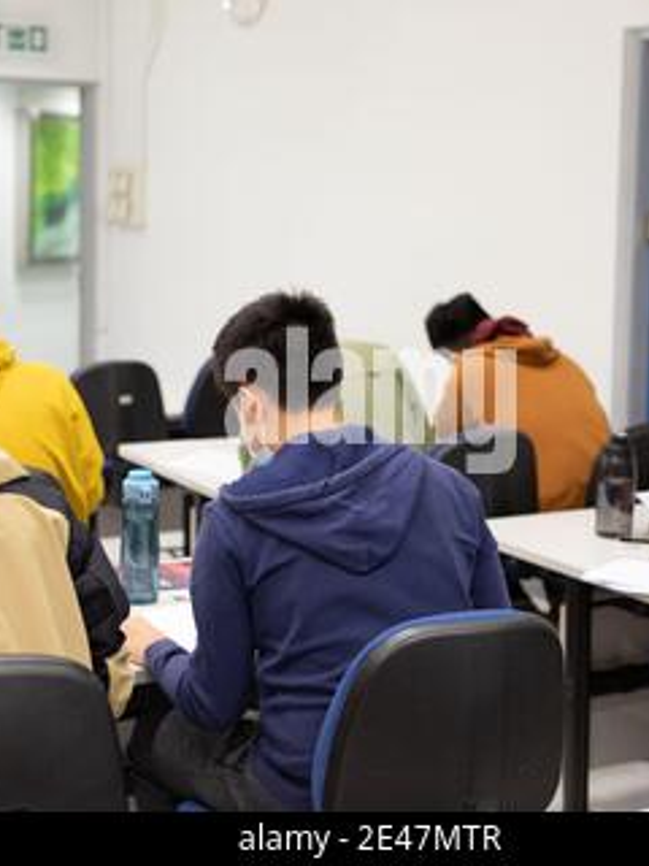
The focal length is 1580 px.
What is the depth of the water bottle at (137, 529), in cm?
317.6
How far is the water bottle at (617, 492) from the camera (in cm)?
397.7
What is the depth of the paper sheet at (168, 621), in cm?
297.1
